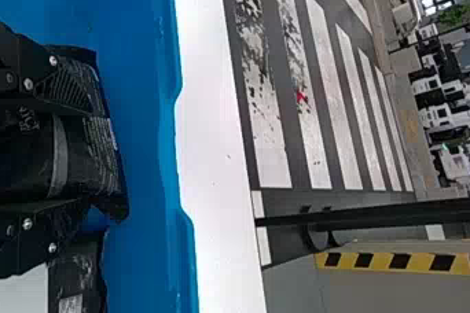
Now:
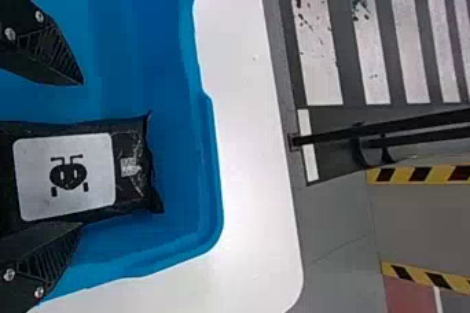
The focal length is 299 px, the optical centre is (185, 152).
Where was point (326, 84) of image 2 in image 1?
[276, 168]
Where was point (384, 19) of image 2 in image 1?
[322, 115]
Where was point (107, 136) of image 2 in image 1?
[46, 269]
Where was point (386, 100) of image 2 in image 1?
[328, 186]
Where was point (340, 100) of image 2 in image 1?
[289, 184]
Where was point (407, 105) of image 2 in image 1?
[345, 190]
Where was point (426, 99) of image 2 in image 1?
[360, 186]
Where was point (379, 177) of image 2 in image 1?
[327, 262]
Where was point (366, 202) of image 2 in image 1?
[316, 288]
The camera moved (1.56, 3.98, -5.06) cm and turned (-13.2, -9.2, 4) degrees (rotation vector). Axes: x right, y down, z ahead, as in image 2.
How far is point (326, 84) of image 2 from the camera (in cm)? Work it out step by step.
Match in image 1: (276, 168)
Lens distortion: small
With the camera's turn undone = (276, 168) rotated by (13.2, 9.2, -4) degrees = (332, 88)
Shift in x = 332 - 326 = 6 px, too small to triangulate
Depth by eye ≈ 190.5 cm
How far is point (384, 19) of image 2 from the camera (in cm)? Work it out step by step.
Match in image 1: (322, 115)
Lens distortion: small
With the camera's turn undone = (322, 115) rotated by (13.2, 9.2, -4) degrees = (391, 21)
Shift in x = 391 - 384 = 7 px, too small to triangulate
Depth by eye ≈ 251.9 cm
